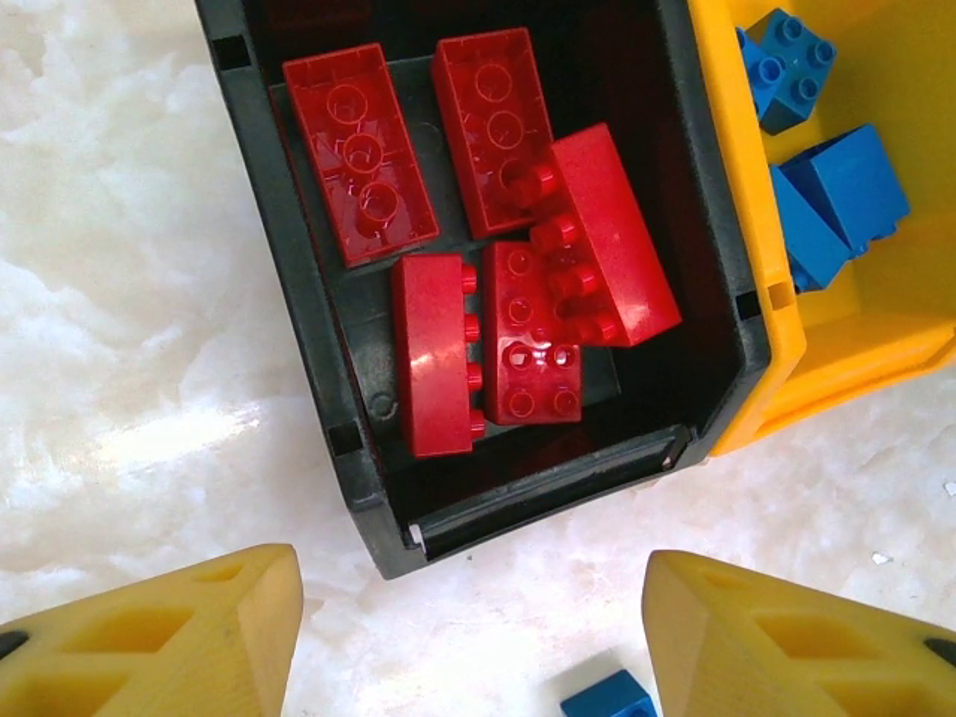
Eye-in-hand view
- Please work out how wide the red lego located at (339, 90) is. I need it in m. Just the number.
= 0.032
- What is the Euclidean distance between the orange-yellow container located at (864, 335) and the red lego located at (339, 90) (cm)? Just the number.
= 21.4
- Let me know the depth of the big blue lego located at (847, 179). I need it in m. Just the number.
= 0.217
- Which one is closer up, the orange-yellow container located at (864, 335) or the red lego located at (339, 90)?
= red lego
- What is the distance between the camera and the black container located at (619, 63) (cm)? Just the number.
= 17.5
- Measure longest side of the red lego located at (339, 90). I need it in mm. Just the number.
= 64
